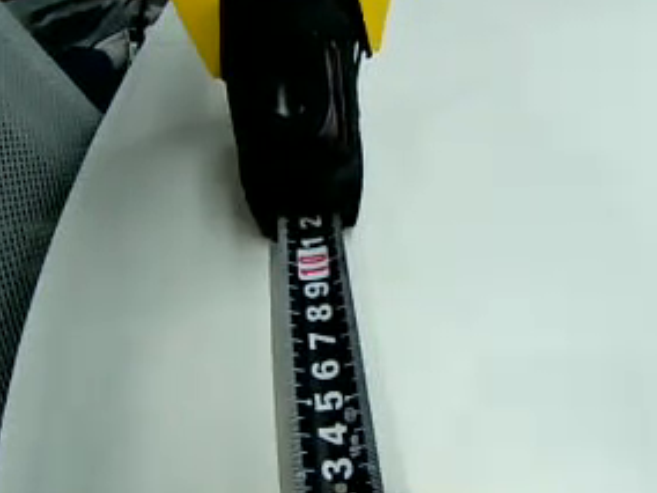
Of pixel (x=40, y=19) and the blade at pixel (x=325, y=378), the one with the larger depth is pixel (x=40, y=19).
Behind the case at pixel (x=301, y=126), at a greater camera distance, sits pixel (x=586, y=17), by 17.8 cm.
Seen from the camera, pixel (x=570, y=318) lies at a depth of 15.7 cm.
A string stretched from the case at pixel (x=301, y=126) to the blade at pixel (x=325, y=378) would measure 8.0 cm.
